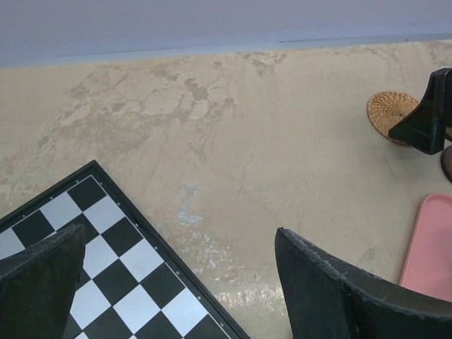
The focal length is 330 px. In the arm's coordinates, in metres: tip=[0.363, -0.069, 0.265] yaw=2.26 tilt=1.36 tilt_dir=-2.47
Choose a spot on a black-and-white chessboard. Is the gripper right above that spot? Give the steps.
Black-and-white chessboard: pixel (145, 323)
Going straight down, the gripper lands at: (172, 312)
Offset right in the image ≈ -0.027 m
Offset up in the image ≈ -0.010 m
Image right, in the arm's axes = (cos(yaw), sin(yaw)) = (cos(2.26), sin(2.26)) = (-0.636, 0.772)
Image up, in the arm's axes = (-sin(yaw), cos(yaw)) = (-0.772, -0.636)
Move = offset right · image right + offset up · image up = -0.027 · (-0.636, 0.772) + (-0.010) · (-0.772, -0.636) = (0.025, -0.014) m
Target = tip + move = (0.363, -0.069) + (0.025, -0.014) = (0.388, -0.083) m
Distance to move = √(0.025² + (-0.014)²) = 0.029 m
Lined up (within 0.02 m)? 0.029 ≥ 0.02, so no
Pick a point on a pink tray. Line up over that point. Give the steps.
Pink tray: pixel (437, 245)
Going straight down, the gripper lands at: (172, 312)
Offset right in the image ≈ 0.344 m
Offset up in the image ≈ 0.086 m
Image right, in the arm's axes = (cos(yaw), sin(yaw)) = (cos(2.26), sin(2.26)) = (-0.636, 0.772)
Image up, in the arm's axes = (-sin(yaw), cos(yaw)) = (-0.772, -0.636)
Move = offset right · image right + offset up · image up = 0.344 · (-0.636, 0.772) + 0.086 · (-0.772, -0.636) = (-0.285, 0.211) m
Target = tip + move = (0.363, -0.069) + (-0.285, 0.211) = (0.078, 0.142) m
Distance to move = √((-0.285)² + 0.211²) = 0.355 m
Already lined up (within 0.02 m)? 0.355 ≥ 0.02, so no
